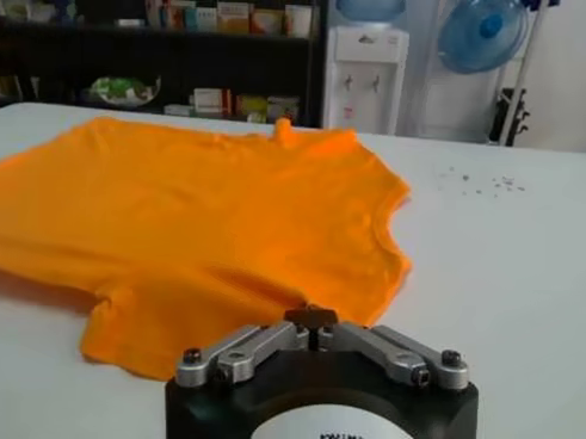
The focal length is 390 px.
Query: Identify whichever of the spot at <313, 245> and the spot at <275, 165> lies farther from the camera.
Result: Measured from the camera, the farther of the spot at <313, 245> and the spot at <275, 165> is the spot at <275, 165>.
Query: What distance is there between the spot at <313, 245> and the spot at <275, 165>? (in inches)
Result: The vector from the spot at <313, 245> to the spot at <275, 165> has a length of 7.7 in.
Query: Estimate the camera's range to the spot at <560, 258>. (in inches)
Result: The spot at <560, 258> appears at a camera distance of 15.1 in.
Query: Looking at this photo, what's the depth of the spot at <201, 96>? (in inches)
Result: Measured from the camera, the spot at <201, 96> is 76.7 in away.
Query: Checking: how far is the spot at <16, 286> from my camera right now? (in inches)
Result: The scene depth at the spot at <16, 286> is 12.8 in.
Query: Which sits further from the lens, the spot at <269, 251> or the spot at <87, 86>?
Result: For the spot at <87, 86> versus the spot at <269, 251>, the deeper object is the spot at <87, 86>.
